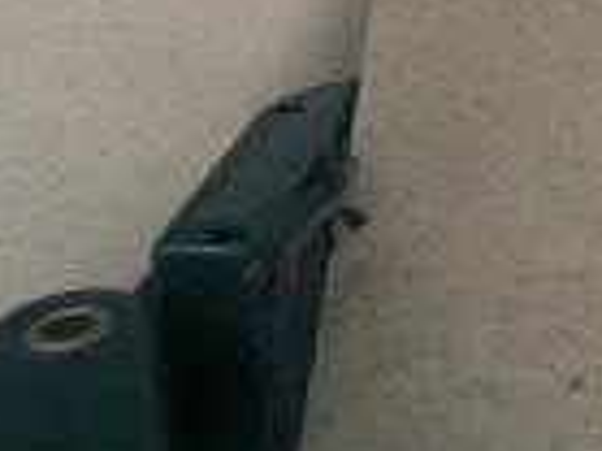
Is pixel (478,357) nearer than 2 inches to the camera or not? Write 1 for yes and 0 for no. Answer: 0
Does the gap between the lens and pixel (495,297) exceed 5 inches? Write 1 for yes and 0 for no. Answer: 0
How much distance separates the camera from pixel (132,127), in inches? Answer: approx. 6.3 inches
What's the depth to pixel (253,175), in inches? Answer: approx. 3.2 inches
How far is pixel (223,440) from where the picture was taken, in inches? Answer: approx. 2.9 inches
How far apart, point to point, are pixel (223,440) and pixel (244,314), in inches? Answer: approx. 0.4 inches
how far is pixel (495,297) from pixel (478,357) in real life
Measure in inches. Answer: approx. 0.2 inches
